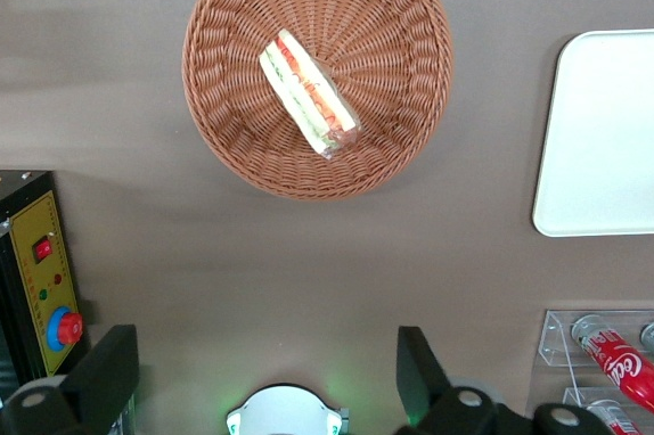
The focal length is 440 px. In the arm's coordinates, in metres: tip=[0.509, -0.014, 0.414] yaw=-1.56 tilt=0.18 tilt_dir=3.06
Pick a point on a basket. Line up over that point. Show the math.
Basket: at (233, 140)
Going straight down, the gripper lands at: (297, 124)
Gap right in the image ≈ -0.076 m
Gap up in the image ≈ -0.015 m
Image right, in the arm's axes = (cos(yaw), sin(yaw)) = (cos(-1.56), sin(-1.56)) = (0.011, -1.000)
Image up, in the arm's axes = (-sin(yaw), cos(yaw)) = (1.000, 0.011)
Move = gap right · image right + gap up · image up = -0.076 · (0.011, -1.000) + (-0.015) · (1.000, 0.011) = (-0.016, 0.076) m
Goal = tip + move = (0.509, -0.014) + (-0.016, 0.076) = (0.493, 0.062) m
Distance to move = √((-0.016)² + 0.076²) = 0.078 m
Lined up already (within 0.02 m)? 0.078 ≥ 0.02, so no
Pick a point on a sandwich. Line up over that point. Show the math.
Sandwich: at (311, 95)
Going straight down, the gripper lands at: (297, 124)
Gap right in the image ≈ 0.018 m
Gap up in the image ≈ 0.047 m
Image right, in the arm's axes = (cos(yaw), sin(yaw)) = (cos(-1.56), sin(-1.56)) = (0.011, -1.000)
Image up, in the arm's axes = (-sin(yaw), cos(yaw)) = (1.000, 0.011)
Move = gap right · image right + gap up · image up = 0.018 · (0.011, -1.000) + 0.047 · (1.000, 0.011) = (0.047, -0.017) m
Goal = tip + move = (0.509, -0.014) + (0.047, -0.017) = (0.556, -0.031) m
Distance to move = √(0.047² + (-0.017)²) = 0.050 m
Lined up already (within 0.02 m)? 0.050 ≥ 0.02, so no
